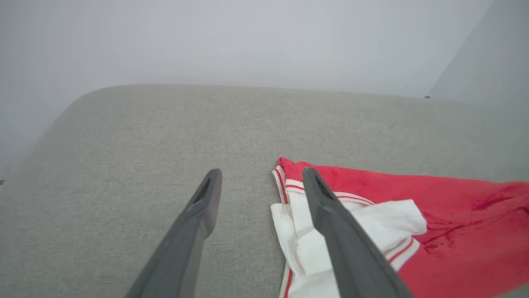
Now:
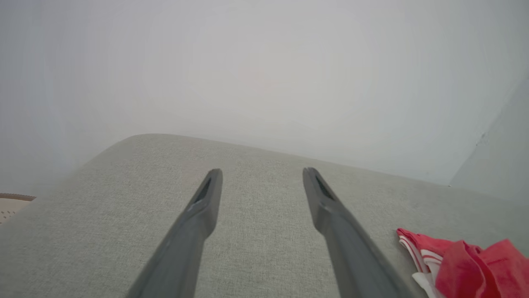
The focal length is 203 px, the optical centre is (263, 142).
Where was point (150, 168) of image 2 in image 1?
[110, 132]
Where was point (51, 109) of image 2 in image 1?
out of view
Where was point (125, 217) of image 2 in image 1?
[95, 192]
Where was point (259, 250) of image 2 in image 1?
[238, 198]
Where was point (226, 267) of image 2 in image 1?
hidden
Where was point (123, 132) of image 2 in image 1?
[75, 90]
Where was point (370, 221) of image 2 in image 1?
[345, 150]
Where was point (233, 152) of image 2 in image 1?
[200, 96]
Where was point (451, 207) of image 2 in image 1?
[427, 123]
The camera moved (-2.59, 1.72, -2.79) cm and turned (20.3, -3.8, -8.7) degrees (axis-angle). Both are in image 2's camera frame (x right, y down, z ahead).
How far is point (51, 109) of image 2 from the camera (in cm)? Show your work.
Same point in image 1: out of view, so can't triangulate
Depth by eye ≈ 54.5 cm
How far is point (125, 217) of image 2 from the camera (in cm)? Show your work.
Same point in image 1: (95, 192)
Lens distortion: small
Corrected for the turn = (95, 192) rotated by (-20.3, 3.8, 8.7) degrees = (84, 244)
Parallax in x = 84 − 125 = -41 px
Pixels from centre = 84 − 263 = -179 px
Depth = (focal length × move right − pixels from centre × move ahead) ÷ parallax = (203 × (-2.59) − (-179) × (-2.79)) ÷ (-41) = (-525.77 − 499.41) ÷ (-41) = -1025.18 ÷ (-41) = 25.0 cm
